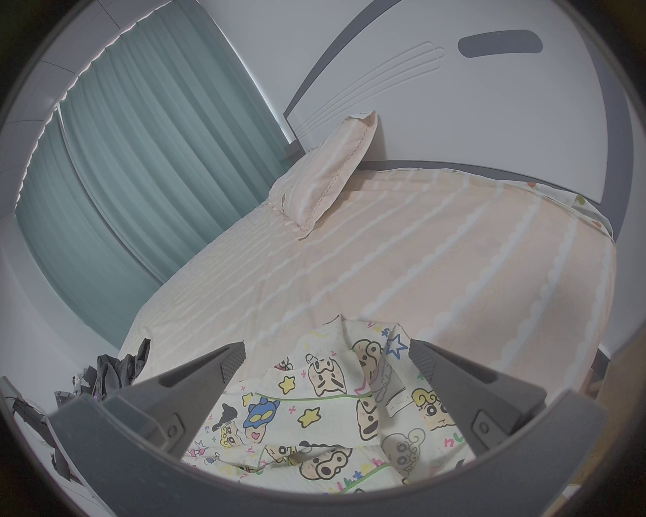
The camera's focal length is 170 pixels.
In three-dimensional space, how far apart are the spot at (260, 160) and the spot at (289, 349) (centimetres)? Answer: 157.6 cm.
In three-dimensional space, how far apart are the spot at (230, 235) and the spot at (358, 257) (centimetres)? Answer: 88.3 cm.
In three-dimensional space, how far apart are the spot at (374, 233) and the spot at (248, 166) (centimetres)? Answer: 144.6 cm.
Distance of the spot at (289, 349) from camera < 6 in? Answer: No.
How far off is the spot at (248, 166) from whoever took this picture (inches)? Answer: 52.1 in.
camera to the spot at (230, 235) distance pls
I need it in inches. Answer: 36.9 in.
